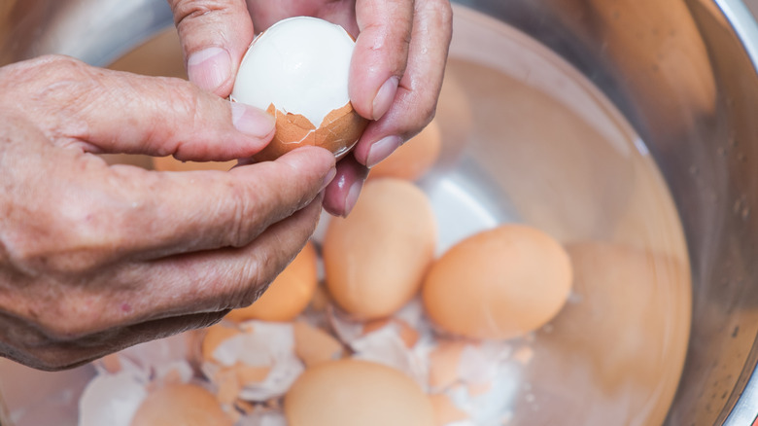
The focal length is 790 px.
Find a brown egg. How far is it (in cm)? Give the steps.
Pixel: (499, 283)
Edges: (425, 304), (568, 264)
Size in the image = √((568 − 425)² + (304 − 264)²) = 148 px
Physical size ≈ 5.6 cm
Distance = focal length × physical size ÷ size in the image = 790 × 5.6 ÷ 148 = 29.9 cm
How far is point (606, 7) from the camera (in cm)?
31.3
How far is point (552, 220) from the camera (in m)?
0.348
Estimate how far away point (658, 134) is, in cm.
32.5
